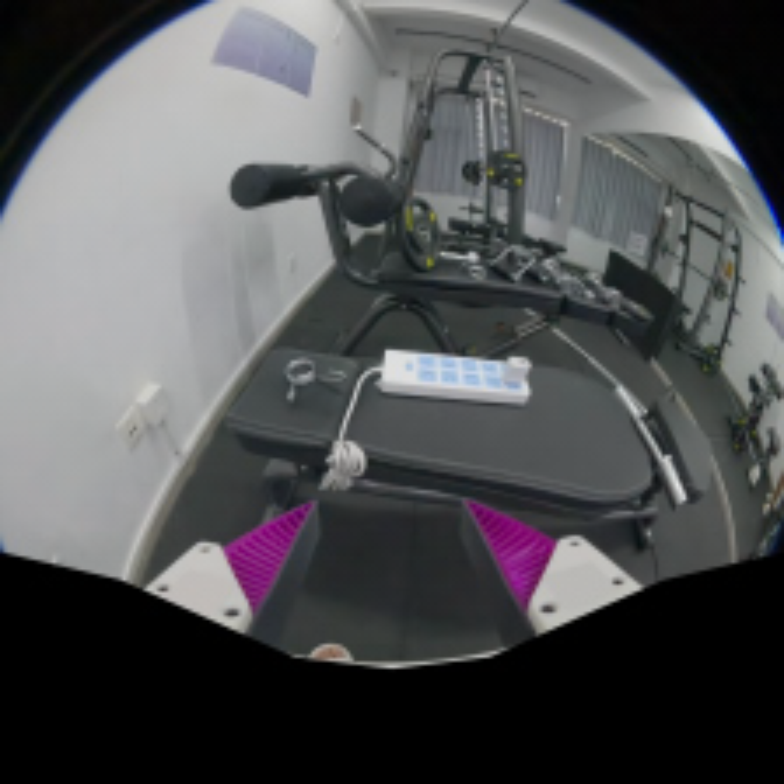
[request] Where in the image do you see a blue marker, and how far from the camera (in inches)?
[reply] Not in this picture.
[request] Is a white power strip in the frame?
[reply] Yes.
[request] Where in the image can you see a weight machine?
[reply] x=509, y=169
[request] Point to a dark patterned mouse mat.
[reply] Not in this picture.
